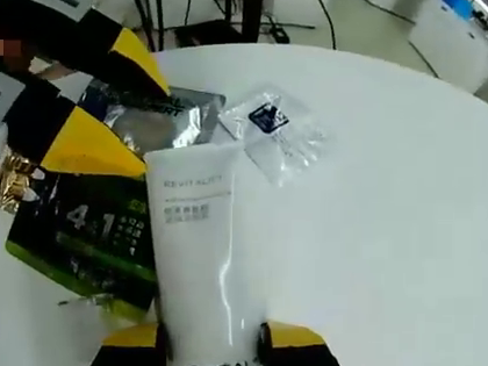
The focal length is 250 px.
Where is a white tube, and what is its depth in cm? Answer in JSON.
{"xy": [210, 315], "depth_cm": 10.3}
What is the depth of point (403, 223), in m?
0.139
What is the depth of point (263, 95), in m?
0.167
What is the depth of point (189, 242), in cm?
12.0
